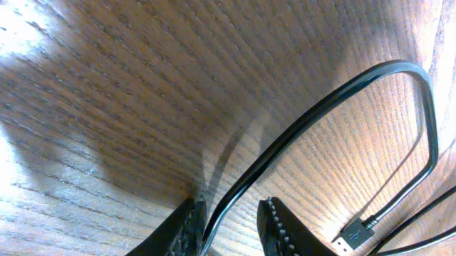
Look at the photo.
In the eye-in-hand camera, the up/down gap between the gripper's aim and the small plug is 90 mm down.
The remaining forward travel before the fingers are even with the small plug is 60 mm.
In this image, the small plug sits on the gripper's right.
